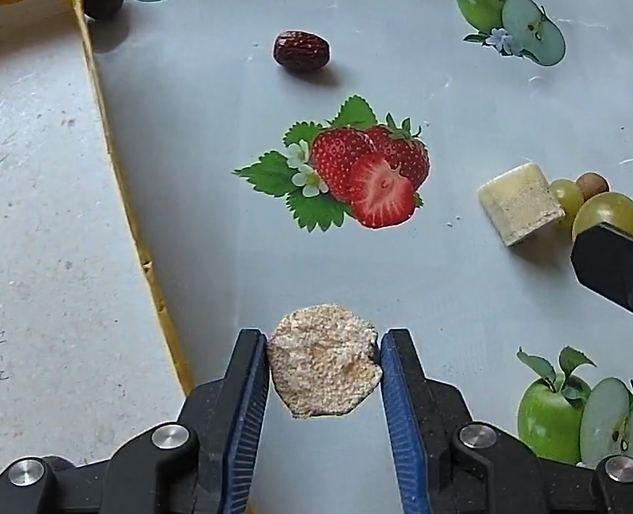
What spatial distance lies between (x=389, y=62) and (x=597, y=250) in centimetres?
18.2

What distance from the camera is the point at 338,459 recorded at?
0.183 metres

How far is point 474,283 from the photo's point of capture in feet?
0.728

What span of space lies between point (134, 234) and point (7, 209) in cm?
8.5

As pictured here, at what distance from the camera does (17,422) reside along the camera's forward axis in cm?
16.2

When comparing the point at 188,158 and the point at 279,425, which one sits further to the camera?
the point at 188,158

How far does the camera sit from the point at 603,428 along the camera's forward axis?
199 mm

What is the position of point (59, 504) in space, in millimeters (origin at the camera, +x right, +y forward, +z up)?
(-44, 67, -43)

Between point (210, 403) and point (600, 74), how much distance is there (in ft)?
1.135

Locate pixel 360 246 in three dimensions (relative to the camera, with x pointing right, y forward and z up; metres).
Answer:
(0.020, 0.219, 0.005)

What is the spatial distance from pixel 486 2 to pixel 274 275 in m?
0.239

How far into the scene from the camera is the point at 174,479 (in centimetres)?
7.7

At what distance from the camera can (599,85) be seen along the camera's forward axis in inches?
11.48

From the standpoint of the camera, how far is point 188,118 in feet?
0.741

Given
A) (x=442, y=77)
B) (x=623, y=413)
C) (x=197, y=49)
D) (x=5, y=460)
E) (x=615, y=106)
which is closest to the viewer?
(x=5, y=460)

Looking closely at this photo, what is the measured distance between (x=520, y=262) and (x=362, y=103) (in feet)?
0.382

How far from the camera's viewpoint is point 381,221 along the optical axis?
22.6 centimetres

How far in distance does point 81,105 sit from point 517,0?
296 millimetres

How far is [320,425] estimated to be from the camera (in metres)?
0.187

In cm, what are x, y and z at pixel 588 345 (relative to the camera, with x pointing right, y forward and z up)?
(13.7, 21.7, -4.7)

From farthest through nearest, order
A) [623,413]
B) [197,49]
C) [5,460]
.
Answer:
[197,49] > [623,413] > [5,460]

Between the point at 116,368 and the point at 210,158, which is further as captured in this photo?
the point at 210,158

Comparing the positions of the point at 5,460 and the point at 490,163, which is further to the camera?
the point at 490,163
